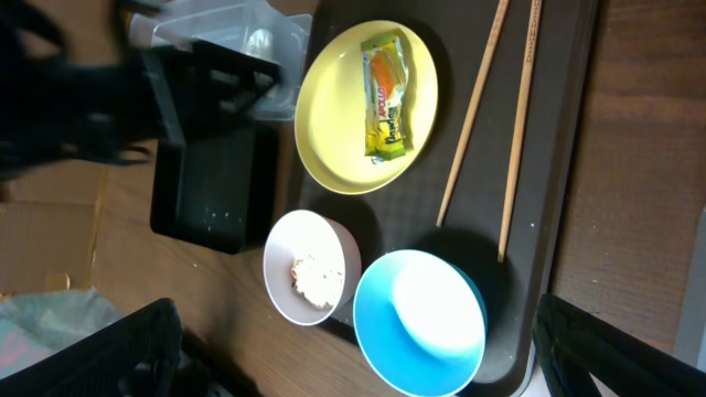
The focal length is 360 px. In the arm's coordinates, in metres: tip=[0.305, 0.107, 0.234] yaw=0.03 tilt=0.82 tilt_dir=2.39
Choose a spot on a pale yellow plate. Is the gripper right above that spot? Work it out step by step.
Pale yellow plate: pixel (329, 119)
Going straight down, the gripper lands at: (532, 267)
Offset right in the picture ≈ -0.209 m
Offset up in the picture ≈ 0.162 m
Picture right, in the arm's axes = (cos(yaw), sin(yaw)) = (cos(0.03), sin(0.03)) = (1.000, 0.030)
Picture up, in the arm's axes = (-sin(yaw), cos(yaw)) = (-0.030, 1.000)
Move = offset right · picture right + offset up · picture up = -0.209 · (1.000, 0.030) + 0.162 · (-0.030, 1.000) = (-0.214, 0.156) m
Goal = tip + move = (0.305, 0.107) + (-0.214, 0.156) = (0.091, 0.263) m
Length of the move = √((-0.214)² + 0.156²) = 0.265 m
Lined up (within 0.02 m)? 0.265 ≥ 0.02, so no
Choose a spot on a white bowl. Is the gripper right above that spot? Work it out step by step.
White bowl: pixel (305, 235)
Going straight down, the gripper lands at: (532, 267)
Offset right in the picture ≈ -0.233 m
Offset up in the picture ≈ 0.026 m
Picture right, in the arm's axes = (cos(yaw), sin(yaw)) = (cos(0.03), sin(0.03)) = (1.000, 0.030)
Picture up, in the arm's axes = (-sin(yaw), cos(yaw)) = (-0.030, 1.000)
Move = offset right · picture right + offset up · picture up = -0.233 · (1.000, 0.030) + 0.026 · (-0.030, 1.000) = (-0.234, 0.019) m
Goal = tip + move = (0.305, 0.107) + (-0.234, 0.019) = (0.071, 0.126) m
Length of the move = √((-0.234)² + 0.019²) = 0.235 m
Lined up (within 0.02 m)? 0.235 ≥ 0.02, so no
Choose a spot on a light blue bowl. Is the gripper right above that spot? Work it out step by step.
Light blue bowl: pixel (423, 374)
Going straight down, the gripper lands at: (532, 267)
Offset right in the picture ≈ -0.090 m
Offset up in the picture ≈ -0.096 m
Picture right, in the arm's axes = (cos(yaw), sin(yaw)) = (cos(0.03), sin(0.03)) = (1.000, 0.030)
Picture up, in the arm's axes = (-sin(yaw), cos(yaw)) = (-0.030, 1.000)
Move = offset right · picture right + offset up · picture up = -0.090 · (1.000, 0.030) + (-0.096) · (-0.030, 1.000) = (-0.087, -0.099) m
Goal = tip + move = (0.305, 0.107) + (-0.087, -0.099) = (0.218, 0.008) m
Length of the move = √((-0.087)² + (-0.099)²) = 0.132 m
Lined up (within 0.02 m)? 0.132 ≥ 0.02, so no
